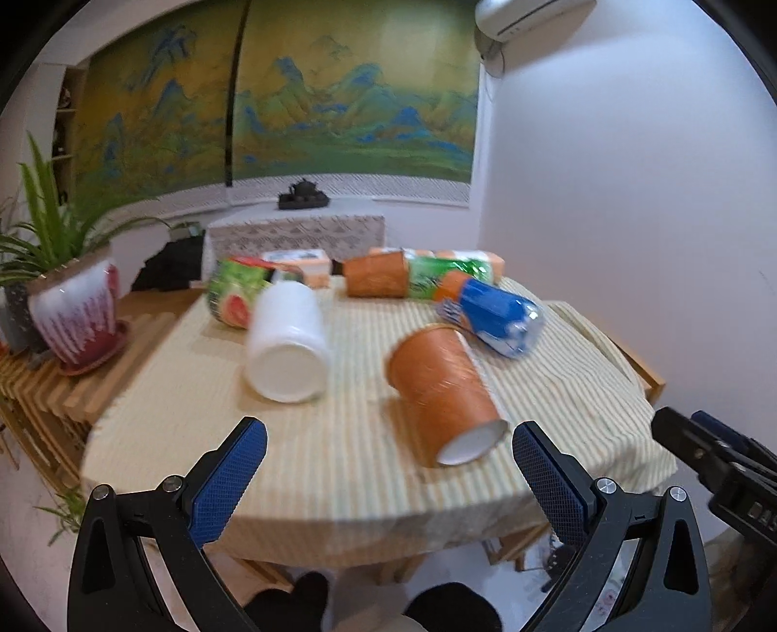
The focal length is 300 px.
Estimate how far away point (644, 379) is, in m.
0.32
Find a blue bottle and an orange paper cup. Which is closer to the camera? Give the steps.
Blue bottle: pixel (490, 310), depth ≈ 30.7 cm
Orange paper cup: pixel (444, 386), depth ≈ 18.9 cm
Depths: 18.9 < 30.7
Closer: orange paper cup
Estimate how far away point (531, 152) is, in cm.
117.3
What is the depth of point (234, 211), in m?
1.55
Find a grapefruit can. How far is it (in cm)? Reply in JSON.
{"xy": [235, 296], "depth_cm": 28.7}
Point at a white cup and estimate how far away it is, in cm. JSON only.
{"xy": [286, 340], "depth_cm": 20.5}
